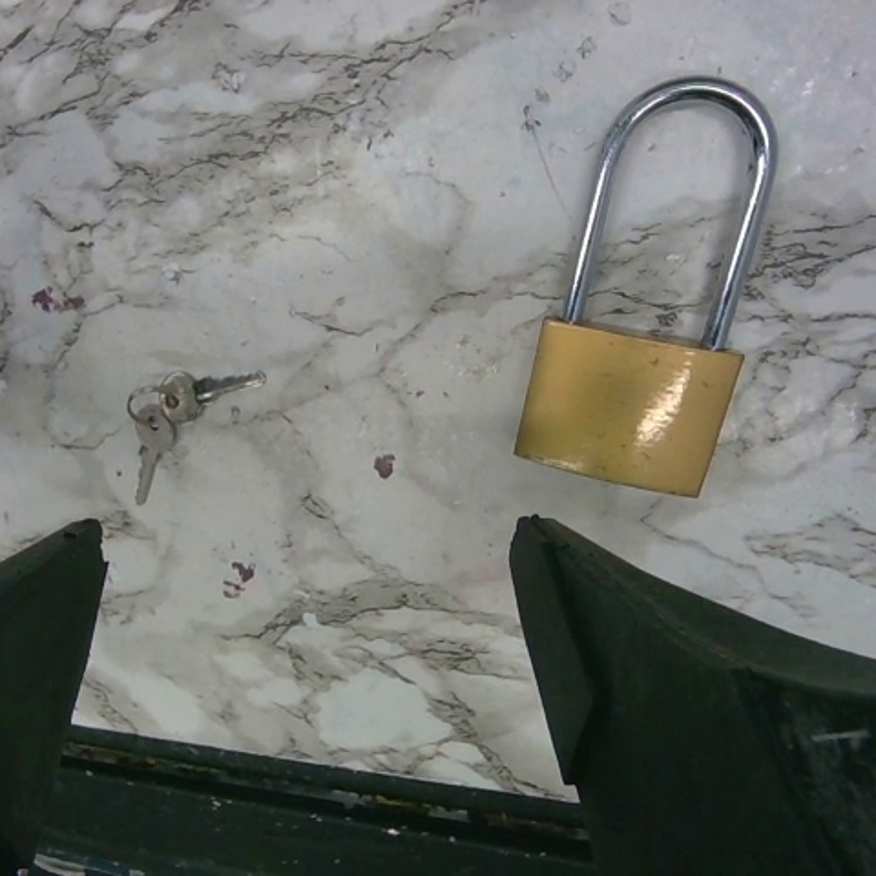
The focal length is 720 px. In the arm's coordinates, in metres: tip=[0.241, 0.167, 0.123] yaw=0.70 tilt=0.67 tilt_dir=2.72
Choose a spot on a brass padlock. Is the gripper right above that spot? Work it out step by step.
Brass padlock: pixel (623, 409)
Where the gripper would land: (428, 416)
Error right in the picture: about 0.063 m
Error up in the picture: about 0.010 m
Picture right, in the arm's axes = (cos(yaw), sin(yaw)) = (cos(0.70), sin(0.70)) = (0.765, 0.644)
Picture up, in the arm's axes = (-sin(yaw), cos(yaw)) = (-0.644, 0.765)
Move = error right * picture right + error up * picture up = 0.063 * (0.765, 0.644) + 0.010 * (-0.644, 0.765) = (0.042, 0.048) m
New position = tip + move = (0.241, 0.167) + (0.042, 0.048) = (0.283, 0.215) m
Distance to move = sqrt(0.042^2 + 0.048^2) = 0.064 m
Lined up (within 0.02 m)? 0.064 >= 0.02, so no
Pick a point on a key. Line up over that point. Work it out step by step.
Key: pixel (154, 427)
Where the gripper would land: (428, 416)
Error right in the picture: about -0.109 m
Error up in the picture: about -0.010 m
Picture right, in the arm's axes = (cos(yaw), sin(yaw)) = (cos(0.70), sin(0.70)) = (0.765, 0.644)
Picture up, in the arm's axes = (-sin(yaw), cos(yaw)) = (-0.644, 0.765)
Move = error right * picture right + error up * picture up = -0.109 * (0.765, 0.644) + (-0.010) * (-0.644, 0.765) = (-0.077, -0.078) m
New position = tip + move = (0.241, 0.167) + (-0.077, -0.078) = (0.164, 0.089) m
Distance to move = sqrt((-0.077)^2 + (-0.078)^2) = 0.110 m
Lined up to begin with (within 0.02 m)? 0.110 >= 0.02, so no
